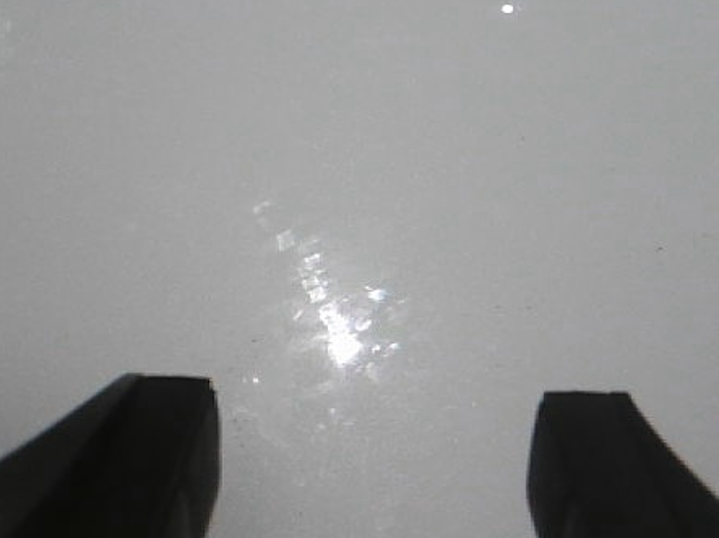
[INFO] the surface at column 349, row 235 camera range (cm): 39.4
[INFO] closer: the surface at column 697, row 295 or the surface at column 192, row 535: surface at column 192, row 535
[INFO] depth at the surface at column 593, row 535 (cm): 8.5
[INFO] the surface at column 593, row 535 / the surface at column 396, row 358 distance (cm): 26.9
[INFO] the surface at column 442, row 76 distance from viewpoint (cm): 46.0
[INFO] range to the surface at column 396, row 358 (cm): 35.4
